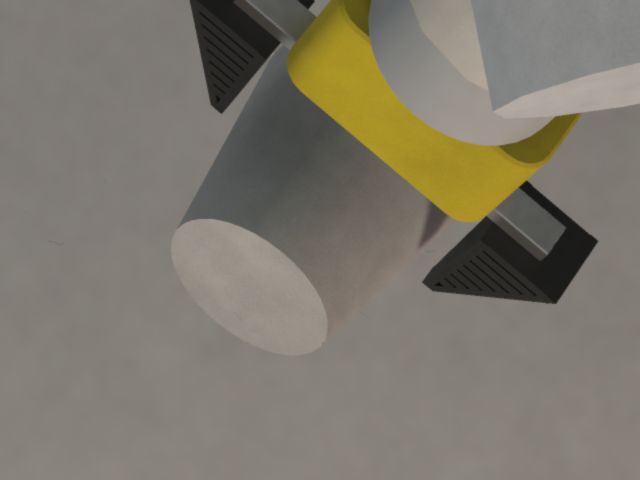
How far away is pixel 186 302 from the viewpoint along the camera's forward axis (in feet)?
5.280

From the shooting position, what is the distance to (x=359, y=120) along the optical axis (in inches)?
28.50

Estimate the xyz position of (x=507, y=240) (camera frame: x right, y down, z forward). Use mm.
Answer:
(60, 0, 747)

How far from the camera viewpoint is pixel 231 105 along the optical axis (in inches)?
63.71

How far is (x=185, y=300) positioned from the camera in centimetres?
160.9

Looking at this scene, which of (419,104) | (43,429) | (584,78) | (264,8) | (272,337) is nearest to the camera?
(584,78)

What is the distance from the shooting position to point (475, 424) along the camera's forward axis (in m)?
1.604

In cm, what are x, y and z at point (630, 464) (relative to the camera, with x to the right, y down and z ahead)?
(21.5, 15.5, 160.2)

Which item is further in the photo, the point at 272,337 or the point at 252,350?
the point at 252,350

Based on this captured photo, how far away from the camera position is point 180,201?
161.4 cm

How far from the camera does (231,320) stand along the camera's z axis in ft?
2.648

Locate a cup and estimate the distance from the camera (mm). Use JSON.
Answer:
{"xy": [297, 223], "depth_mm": 766}

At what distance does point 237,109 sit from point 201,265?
831 millimetres

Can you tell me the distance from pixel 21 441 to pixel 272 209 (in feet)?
2.859

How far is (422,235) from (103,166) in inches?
32.94

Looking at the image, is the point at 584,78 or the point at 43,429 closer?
the point at 584,78

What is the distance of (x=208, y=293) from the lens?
0.803 metres

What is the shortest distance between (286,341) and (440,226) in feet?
0.223
